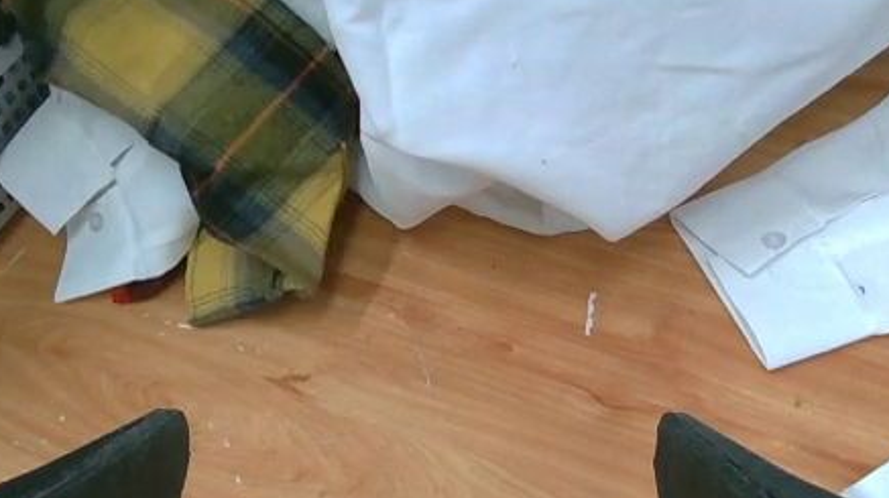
Prompt: Where does the white cuff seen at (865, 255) sit, left or right, with respect to the gripper?
Response: Right

